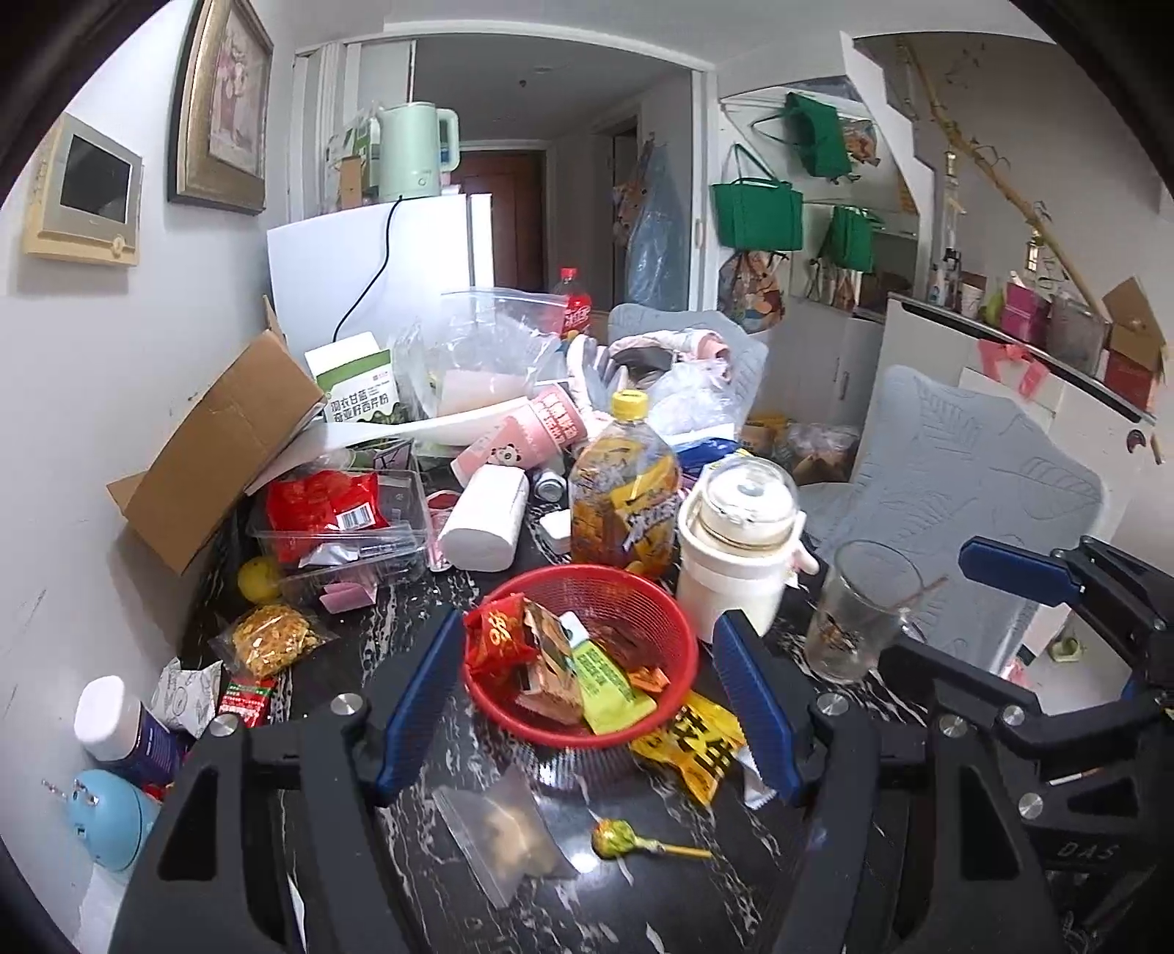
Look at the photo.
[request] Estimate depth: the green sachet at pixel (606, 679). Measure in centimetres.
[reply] 34.2 centimetres
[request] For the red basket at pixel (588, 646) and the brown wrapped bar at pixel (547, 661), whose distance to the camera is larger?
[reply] The red basket
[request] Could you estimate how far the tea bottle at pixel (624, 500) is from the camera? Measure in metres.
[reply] 0.370 metres
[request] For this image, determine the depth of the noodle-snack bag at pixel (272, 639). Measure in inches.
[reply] 13.5 inches
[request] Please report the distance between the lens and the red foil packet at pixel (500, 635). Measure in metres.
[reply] 0.300 metres
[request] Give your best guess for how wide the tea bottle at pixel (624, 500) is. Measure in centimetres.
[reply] 9.9 centimetres
